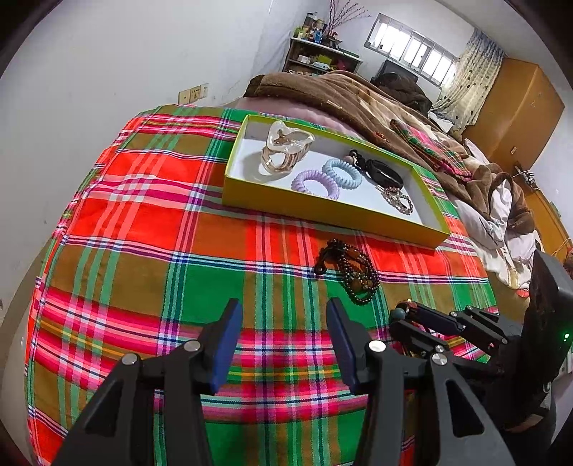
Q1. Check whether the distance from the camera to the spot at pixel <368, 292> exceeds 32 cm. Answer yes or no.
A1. no

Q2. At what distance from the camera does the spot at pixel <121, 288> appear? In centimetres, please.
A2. 12.6 cm

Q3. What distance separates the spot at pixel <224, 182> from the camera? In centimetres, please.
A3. 17.4 cm

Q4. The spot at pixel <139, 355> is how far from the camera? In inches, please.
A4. 4.3 in

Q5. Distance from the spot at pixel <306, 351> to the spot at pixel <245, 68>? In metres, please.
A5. 1.773 m

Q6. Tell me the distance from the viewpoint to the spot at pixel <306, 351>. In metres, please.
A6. 0.142 m

